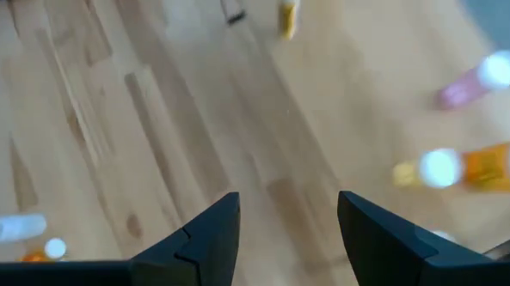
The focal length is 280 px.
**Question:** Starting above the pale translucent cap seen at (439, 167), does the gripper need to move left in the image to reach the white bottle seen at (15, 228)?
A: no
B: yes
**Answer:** B

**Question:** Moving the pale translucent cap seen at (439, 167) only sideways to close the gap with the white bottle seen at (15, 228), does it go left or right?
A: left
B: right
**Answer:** A

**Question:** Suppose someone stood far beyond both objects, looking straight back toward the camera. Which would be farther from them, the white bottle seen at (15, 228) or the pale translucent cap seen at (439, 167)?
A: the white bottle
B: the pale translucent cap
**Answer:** B

